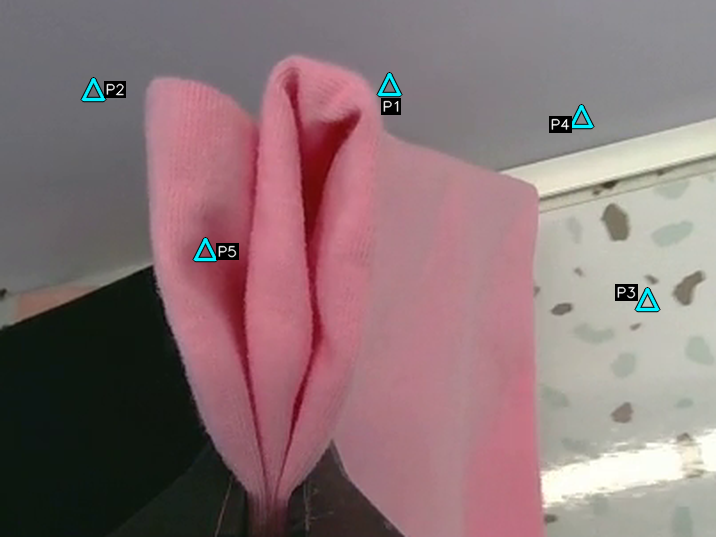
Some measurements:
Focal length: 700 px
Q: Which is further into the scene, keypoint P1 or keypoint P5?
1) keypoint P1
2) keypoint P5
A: 1
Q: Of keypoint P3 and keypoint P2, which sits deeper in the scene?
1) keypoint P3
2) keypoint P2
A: 1
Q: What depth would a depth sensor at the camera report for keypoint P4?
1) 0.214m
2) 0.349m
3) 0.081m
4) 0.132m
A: 2
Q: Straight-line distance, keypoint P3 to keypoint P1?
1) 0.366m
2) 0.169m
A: 2
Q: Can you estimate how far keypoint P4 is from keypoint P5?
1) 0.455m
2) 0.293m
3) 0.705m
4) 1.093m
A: 2
